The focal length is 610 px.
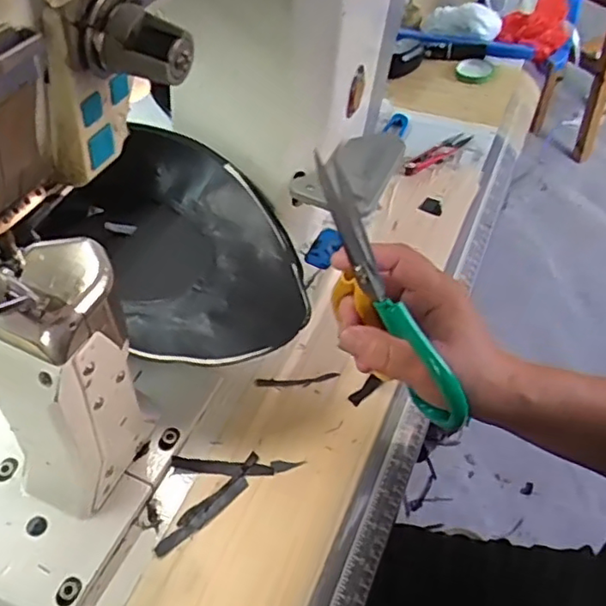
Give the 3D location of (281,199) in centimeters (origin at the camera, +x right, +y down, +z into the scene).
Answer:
(-1.8, -8.9, 52.2)

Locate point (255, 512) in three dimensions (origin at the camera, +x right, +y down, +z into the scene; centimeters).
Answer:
(-3.2, 13.9, 40.5)

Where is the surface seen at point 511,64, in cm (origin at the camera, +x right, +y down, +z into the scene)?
(25.4, -29.1, 74.3)

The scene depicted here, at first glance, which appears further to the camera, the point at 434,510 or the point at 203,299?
the point at 434,510

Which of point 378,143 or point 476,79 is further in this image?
point 476,79

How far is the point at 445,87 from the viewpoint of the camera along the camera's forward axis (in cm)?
75.4

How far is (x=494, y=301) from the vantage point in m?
1.569

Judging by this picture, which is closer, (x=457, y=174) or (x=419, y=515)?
(x=457, y=174)

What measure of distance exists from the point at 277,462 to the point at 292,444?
0.061 ft

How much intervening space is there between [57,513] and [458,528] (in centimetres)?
88.5

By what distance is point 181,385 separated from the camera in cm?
46.4

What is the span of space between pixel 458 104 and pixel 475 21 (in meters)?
0.146

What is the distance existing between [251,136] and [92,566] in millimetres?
327

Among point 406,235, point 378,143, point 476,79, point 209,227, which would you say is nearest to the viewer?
point 209,227

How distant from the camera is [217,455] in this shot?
43.7cm

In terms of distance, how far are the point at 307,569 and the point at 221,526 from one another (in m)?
0.063

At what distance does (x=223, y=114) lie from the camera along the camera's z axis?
472 millimetres

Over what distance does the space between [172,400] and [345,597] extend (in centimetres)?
18.2

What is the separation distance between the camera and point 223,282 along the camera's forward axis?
44.1cm

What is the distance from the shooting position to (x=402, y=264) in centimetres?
34.8

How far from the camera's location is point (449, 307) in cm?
34.8

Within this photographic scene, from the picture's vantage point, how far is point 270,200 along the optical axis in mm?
522

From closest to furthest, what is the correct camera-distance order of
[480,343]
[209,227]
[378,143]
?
[480,343], [209,227], [378,143]
